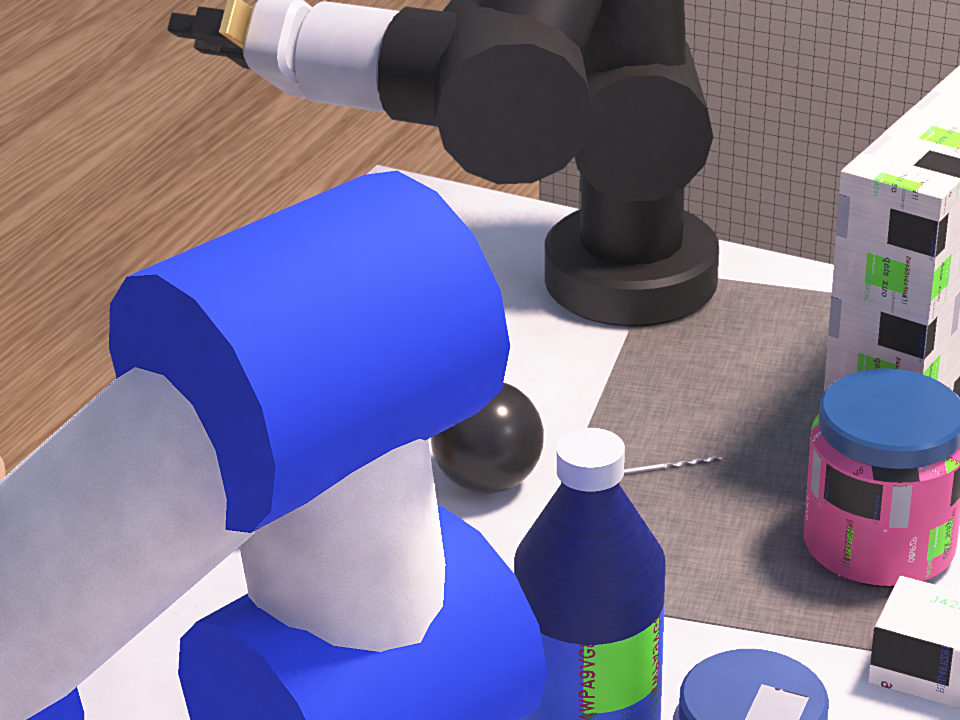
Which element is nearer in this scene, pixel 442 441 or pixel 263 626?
pixel 263 626

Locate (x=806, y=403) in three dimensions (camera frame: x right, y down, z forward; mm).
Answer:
(204, 27, 1322)

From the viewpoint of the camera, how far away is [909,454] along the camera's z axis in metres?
1.118

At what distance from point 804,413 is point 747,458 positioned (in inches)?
2.42

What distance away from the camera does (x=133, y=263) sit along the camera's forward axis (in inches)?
123.86

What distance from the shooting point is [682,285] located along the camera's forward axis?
1.390 meters

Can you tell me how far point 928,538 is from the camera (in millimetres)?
1149

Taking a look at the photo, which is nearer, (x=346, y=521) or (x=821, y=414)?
(x=346, y=521)

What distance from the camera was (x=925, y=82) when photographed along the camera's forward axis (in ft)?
5.598

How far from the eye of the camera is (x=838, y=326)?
47.48 inches

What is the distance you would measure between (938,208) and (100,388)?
189.7 cm

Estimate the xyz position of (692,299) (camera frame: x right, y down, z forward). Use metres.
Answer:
(0.141, -0.040, 1.403)

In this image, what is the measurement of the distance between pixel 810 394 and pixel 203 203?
6.836 feet

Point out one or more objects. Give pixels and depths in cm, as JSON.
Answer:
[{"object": "bottle", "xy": [595, 589], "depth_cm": 93.7}, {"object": "jar", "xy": [884, 477], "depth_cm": 112.5}]

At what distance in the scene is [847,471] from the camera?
1133mm

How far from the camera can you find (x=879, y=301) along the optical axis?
1.182m

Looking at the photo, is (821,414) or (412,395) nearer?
(412,395)

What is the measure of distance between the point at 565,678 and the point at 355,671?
208 mm
